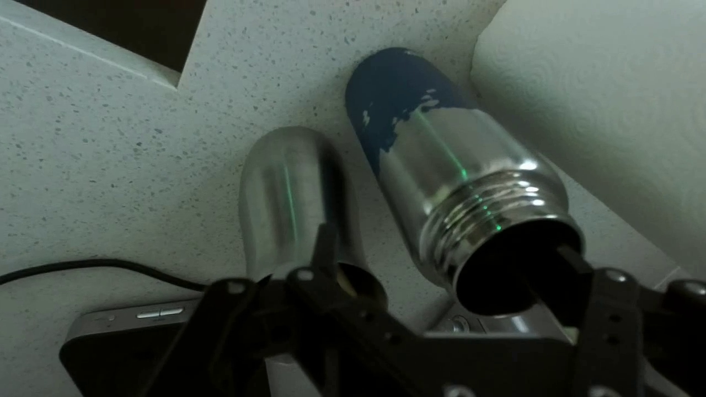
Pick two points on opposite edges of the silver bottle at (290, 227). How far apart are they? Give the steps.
Actual size ≈ 7.4 cm
Edges: (243, 242), (356, 208)
Size in pixels = √((356 - 243)² + (242 - 208)²) = 118 px
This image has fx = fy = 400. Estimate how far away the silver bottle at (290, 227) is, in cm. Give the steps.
Distance = focal length · actual size / size in pixels = 400 · 7.4 / 118 = 25.1 cm
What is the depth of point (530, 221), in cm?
16.0
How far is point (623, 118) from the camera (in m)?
0.188
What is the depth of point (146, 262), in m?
0.363
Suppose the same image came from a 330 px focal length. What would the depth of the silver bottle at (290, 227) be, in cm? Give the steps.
Distance = focal length · actual size / size in pixels = 330 · 7.4 / 118 = 20.7 cm
